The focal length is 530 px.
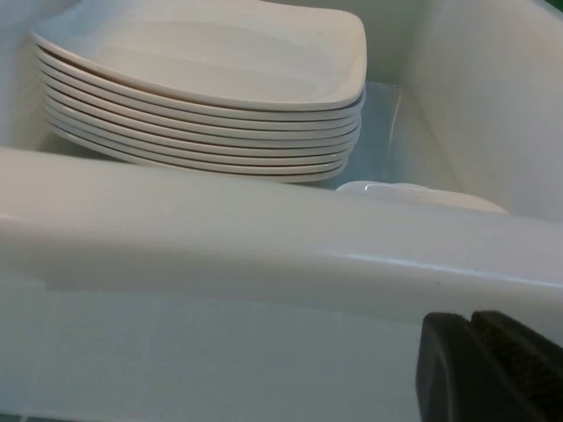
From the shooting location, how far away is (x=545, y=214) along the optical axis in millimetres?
333

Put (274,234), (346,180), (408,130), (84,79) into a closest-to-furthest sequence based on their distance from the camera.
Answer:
(274,234)
(84,79)
(346,180)
(408,130)

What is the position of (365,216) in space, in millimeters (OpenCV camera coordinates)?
(22, 1, 138)

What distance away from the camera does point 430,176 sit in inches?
18.00

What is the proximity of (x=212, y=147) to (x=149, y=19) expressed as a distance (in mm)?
162

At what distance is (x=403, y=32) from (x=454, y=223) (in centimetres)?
48.4

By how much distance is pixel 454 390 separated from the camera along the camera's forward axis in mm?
90

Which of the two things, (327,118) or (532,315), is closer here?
(532,315)

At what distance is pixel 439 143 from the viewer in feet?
1.630

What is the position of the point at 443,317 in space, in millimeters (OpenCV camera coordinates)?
(33, 22, 110)

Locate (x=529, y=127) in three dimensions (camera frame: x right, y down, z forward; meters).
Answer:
(0.167, -0.056, 0.367)

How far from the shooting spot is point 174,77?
0.350 metres

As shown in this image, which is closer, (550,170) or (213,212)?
(213,212)

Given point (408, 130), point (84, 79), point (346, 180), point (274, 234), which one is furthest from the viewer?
point (408, 130)

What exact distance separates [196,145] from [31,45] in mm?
141

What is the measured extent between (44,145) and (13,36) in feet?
0.251

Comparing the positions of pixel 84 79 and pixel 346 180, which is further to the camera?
pixel 346 180

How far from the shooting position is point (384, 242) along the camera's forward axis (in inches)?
5.25

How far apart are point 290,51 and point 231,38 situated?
5.0 centimetres

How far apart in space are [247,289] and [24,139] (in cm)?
29.4

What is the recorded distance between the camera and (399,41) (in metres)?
0.583

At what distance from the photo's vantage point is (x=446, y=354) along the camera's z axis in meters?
0.099

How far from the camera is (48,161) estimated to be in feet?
0.436
